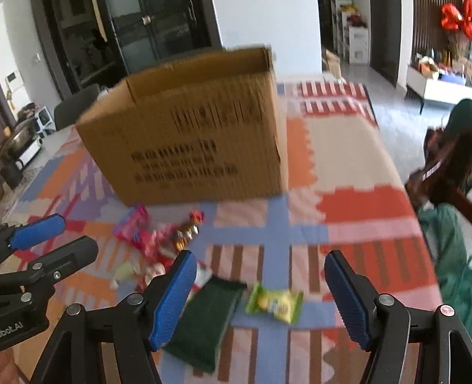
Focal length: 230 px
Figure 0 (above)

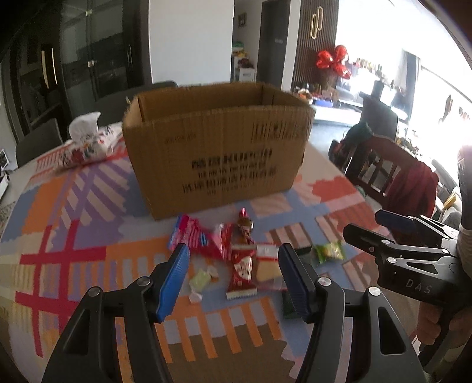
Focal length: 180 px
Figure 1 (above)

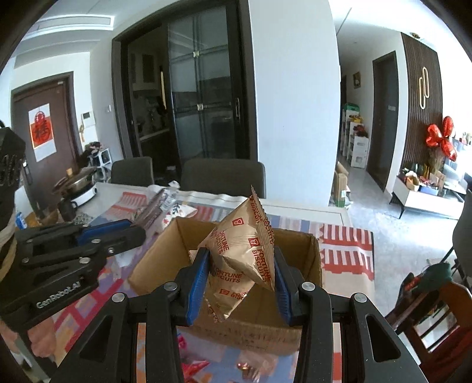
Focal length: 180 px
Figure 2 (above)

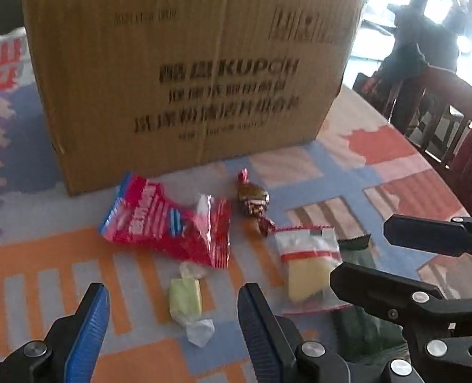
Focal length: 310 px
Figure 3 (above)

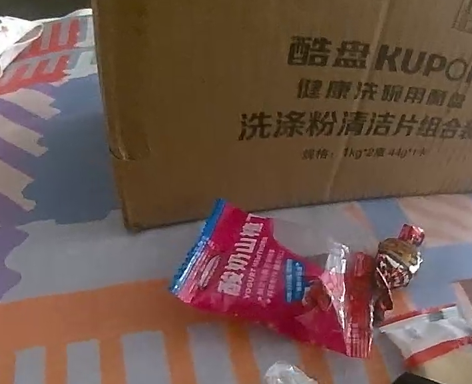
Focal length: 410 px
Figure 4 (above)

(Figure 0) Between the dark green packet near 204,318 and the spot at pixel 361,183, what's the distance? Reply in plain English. The real-world distance between the dark green packet near 204,318 and the spot at pixel 361,183 is approximately 9.3 inches.
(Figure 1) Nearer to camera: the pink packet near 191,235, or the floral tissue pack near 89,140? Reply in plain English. In the comparison between the pink packet near 191,235 and the floral tissue pack near 89,140, the closer to the camera is the pink packet.
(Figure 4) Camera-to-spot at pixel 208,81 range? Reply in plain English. Along the camera's viewing axis, the spot at pixel 208,81 is 5.8 inches out.
